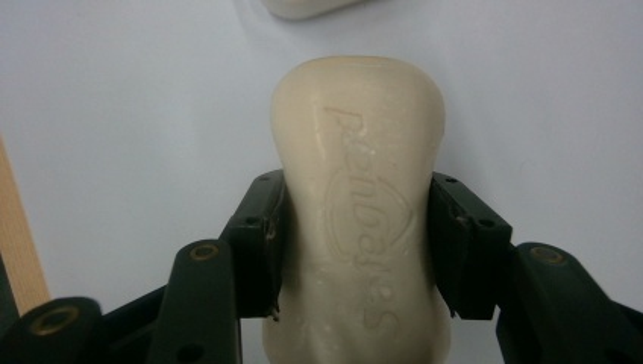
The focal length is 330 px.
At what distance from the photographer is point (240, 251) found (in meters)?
0.070

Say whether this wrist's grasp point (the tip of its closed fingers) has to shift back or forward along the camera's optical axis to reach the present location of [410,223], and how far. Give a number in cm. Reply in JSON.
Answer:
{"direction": "back", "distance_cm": 3.6}

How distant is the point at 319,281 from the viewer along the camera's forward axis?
2.88 inches

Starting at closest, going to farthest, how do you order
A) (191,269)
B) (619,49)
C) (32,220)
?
(191,269)
(32,220)
(619,49)

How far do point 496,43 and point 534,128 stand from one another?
0.057 meters

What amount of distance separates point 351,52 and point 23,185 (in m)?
0.197

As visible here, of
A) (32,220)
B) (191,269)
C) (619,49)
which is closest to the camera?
(191,269)

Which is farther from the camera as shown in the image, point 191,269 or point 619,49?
point 619,49

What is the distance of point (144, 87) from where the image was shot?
7.35 inches

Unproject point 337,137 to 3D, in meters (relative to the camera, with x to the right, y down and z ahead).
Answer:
(0.004, -0.010, 0.074)

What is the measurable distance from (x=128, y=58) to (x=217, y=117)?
6.2 cm

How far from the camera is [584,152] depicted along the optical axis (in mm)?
200

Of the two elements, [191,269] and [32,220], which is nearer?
[191,269]

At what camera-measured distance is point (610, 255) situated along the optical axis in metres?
0.196

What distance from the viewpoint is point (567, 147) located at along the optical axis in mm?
200

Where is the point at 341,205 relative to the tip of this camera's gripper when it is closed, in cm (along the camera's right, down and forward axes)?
(-0.4, -0.1, -3.9)

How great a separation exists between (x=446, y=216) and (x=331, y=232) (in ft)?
0.092

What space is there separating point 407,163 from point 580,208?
0.603 ft

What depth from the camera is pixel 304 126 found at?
78mm

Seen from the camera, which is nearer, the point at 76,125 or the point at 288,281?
the point at 288,281

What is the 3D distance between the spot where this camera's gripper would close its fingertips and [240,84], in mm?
114

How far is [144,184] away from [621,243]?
28.0 centimetres

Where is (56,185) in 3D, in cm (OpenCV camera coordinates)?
(-14.5, 0.2, 17.9)

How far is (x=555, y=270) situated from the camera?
62 millimetres

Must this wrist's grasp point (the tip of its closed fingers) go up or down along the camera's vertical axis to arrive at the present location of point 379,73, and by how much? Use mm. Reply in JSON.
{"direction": "up", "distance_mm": 32}

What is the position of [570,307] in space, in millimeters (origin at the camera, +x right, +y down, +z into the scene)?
(41, 20, 53)

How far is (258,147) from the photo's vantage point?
0.188 meters
